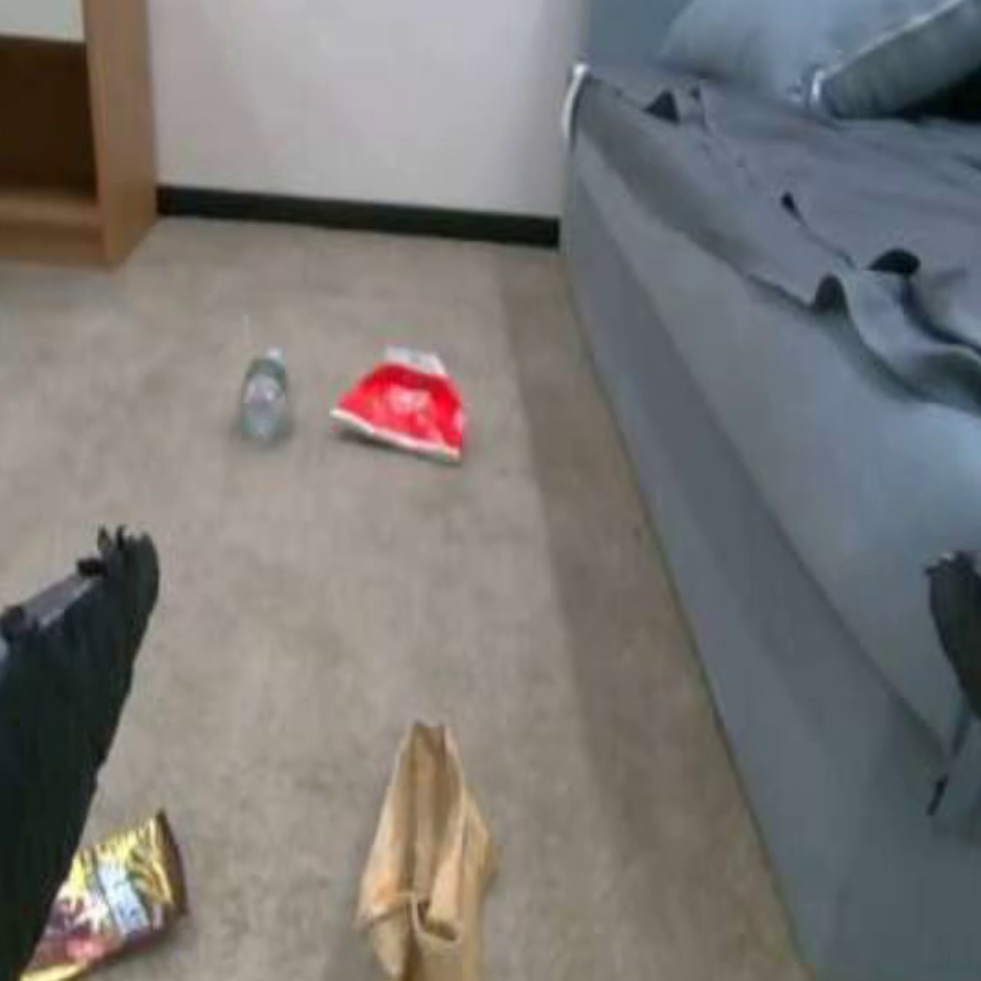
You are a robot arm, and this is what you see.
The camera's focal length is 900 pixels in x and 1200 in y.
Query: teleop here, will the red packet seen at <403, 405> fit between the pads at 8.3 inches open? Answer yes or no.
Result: Yes.
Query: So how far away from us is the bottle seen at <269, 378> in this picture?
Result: 43.0 inches.
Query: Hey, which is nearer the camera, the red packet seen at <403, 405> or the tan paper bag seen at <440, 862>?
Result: The tan paper bag.
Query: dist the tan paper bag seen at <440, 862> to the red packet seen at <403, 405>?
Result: 24.3 inches.
